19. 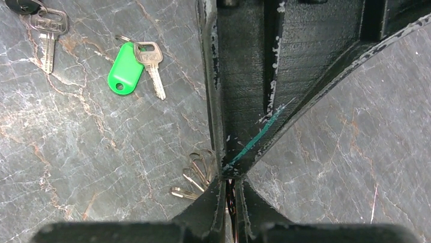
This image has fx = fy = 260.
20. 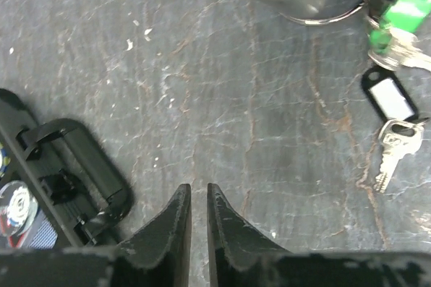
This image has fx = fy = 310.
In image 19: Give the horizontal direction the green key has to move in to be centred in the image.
Right.

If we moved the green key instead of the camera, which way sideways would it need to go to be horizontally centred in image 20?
Left.

